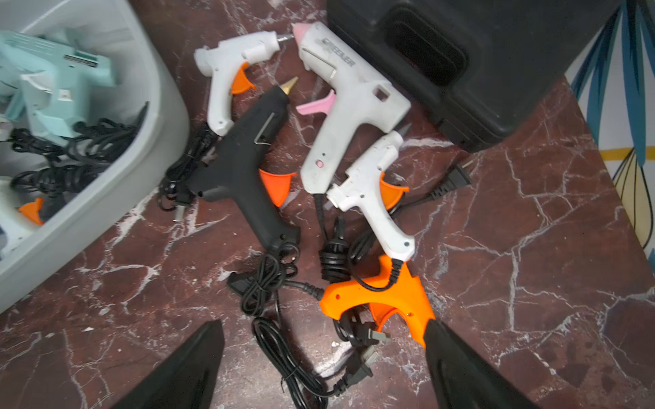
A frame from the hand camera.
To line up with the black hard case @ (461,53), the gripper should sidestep right.
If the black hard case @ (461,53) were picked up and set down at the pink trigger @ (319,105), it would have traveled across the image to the left.
